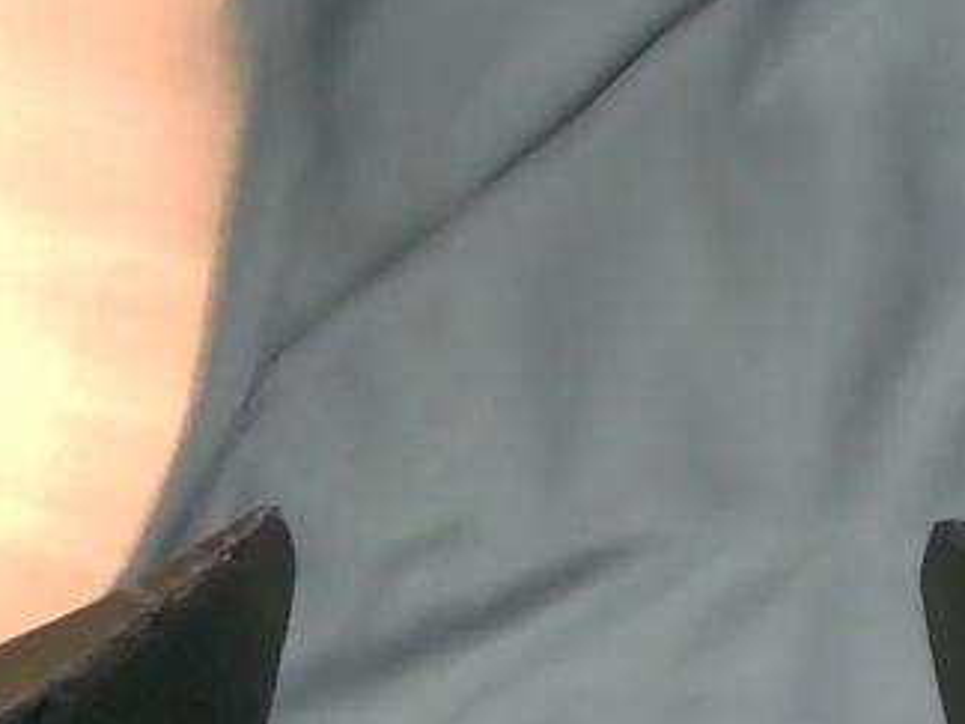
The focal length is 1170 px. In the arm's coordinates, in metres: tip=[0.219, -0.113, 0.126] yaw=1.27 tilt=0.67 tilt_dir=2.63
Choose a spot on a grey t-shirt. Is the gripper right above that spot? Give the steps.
Grey t-shirt: pixel (835, 114)
Spot straight below the gripper: (533, 369)
Error right in the image ≈ 0.068 m
Error up in the image ≈ 0.057 m
Image right, in the arm's axes = (cos(yaw), sin(yaw)) = (cos(1.27), sin(1.27)) = (0.296, 0.955)
Image up, in the arm's axes = (-sin(yaw), cos(yaw)) = (-0.955, 0.296)
Move = error right × image right + error up × image up = 0.068 × (0.296, 0.955) + 0.057 × (-0.955, 0.296) = (-0.034, 0.082) m
Goal = tip + move = (0.219, -0.113) + (-0.034, 0.082) = (0.185, -0.031) m
Distance to move = √((-0.034)² + 0.082²) = 0.089 m
Lined up (within 0.02 m)? 0.089 ≥ 0.02, so no
